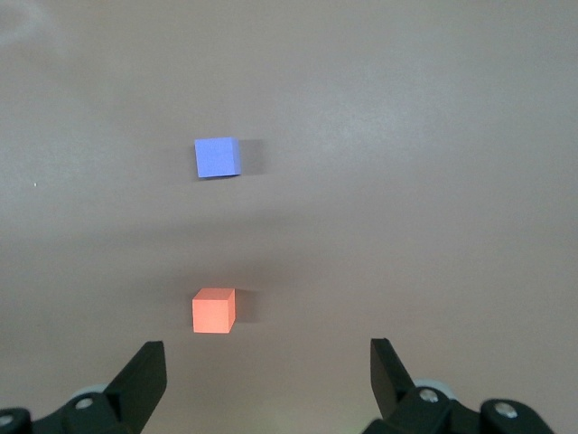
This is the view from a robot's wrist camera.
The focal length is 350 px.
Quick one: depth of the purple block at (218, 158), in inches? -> 21.7 inches
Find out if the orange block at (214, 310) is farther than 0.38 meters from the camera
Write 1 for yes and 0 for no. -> 1
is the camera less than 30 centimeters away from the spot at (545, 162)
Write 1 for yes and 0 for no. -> 0
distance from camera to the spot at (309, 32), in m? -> 0.574 meters
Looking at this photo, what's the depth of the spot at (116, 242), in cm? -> 64.7 centimeters
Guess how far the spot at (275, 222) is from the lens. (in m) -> 0.628 meters
